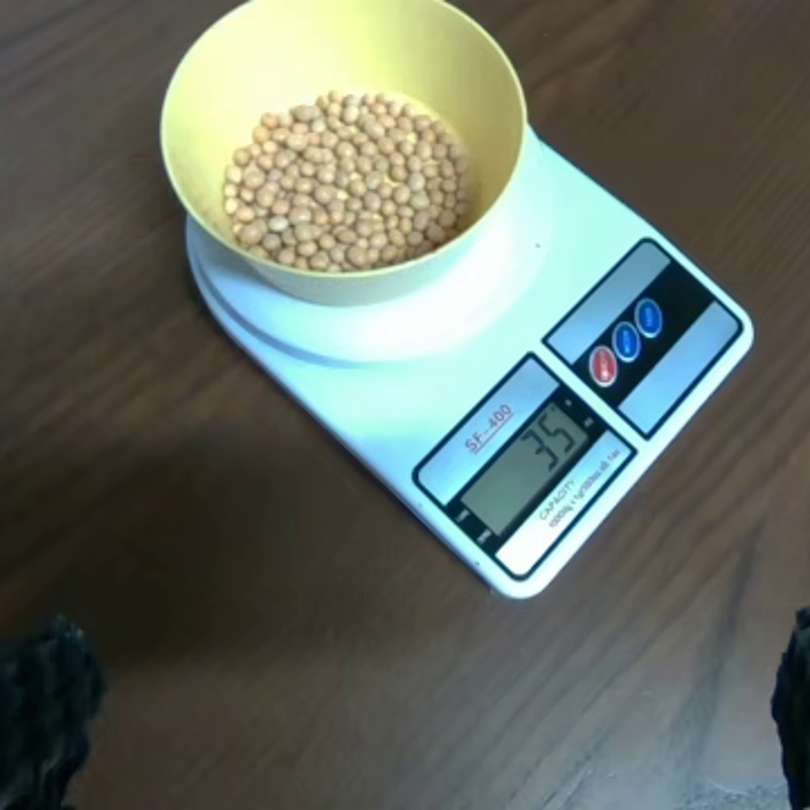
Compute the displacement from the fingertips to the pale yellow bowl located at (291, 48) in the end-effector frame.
Left 5.7 cm, then up 7.2 cm, then forward 23.1 cm
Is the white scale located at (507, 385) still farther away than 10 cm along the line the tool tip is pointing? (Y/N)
Y
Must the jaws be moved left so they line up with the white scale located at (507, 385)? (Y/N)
N
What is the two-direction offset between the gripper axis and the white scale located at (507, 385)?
Right 2.4 cm, then down 4.2 cm
